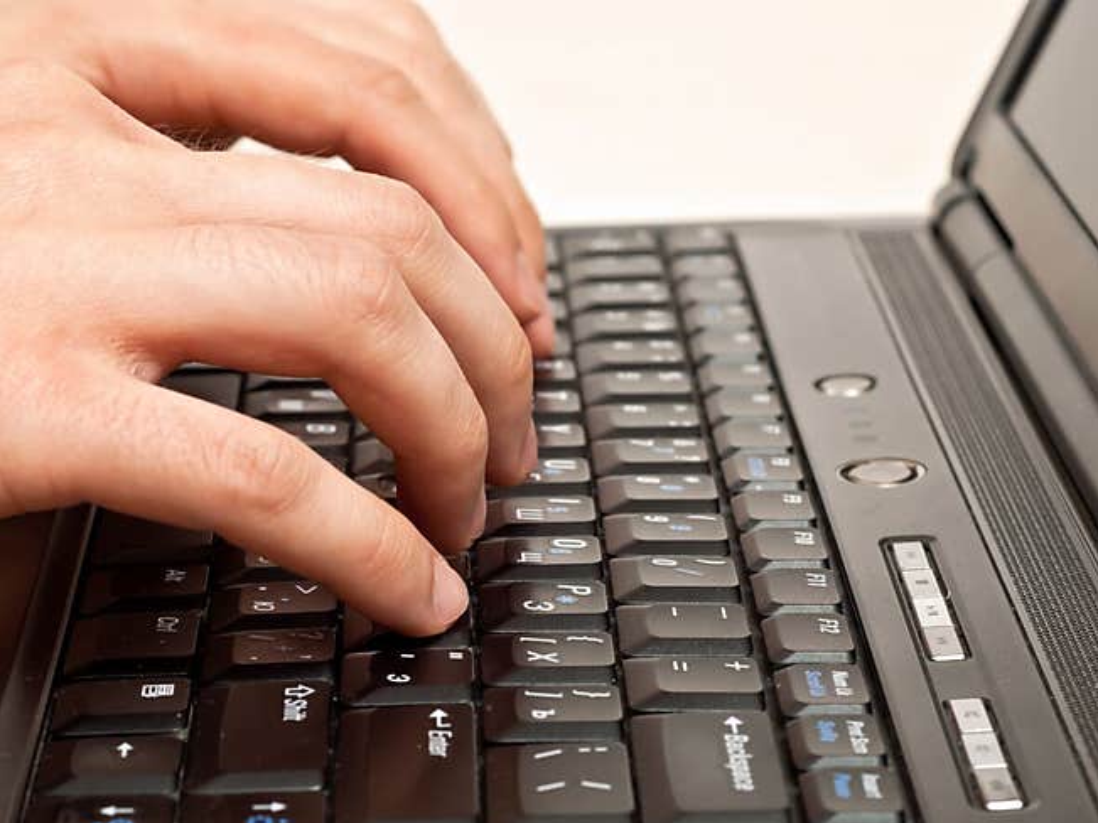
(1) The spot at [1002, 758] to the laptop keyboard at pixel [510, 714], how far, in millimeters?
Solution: Roughly 61 mm.
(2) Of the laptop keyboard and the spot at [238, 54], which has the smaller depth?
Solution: The laptop keyboard.
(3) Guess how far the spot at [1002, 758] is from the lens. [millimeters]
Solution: Roughly 303 mm.
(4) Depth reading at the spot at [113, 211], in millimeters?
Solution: Roughly 331 mm.
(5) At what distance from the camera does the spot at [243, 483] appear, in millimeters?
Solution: Roughly 310 mm.
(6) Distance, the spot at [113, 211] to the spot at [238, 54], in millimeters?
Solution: Roughly 80 mm.
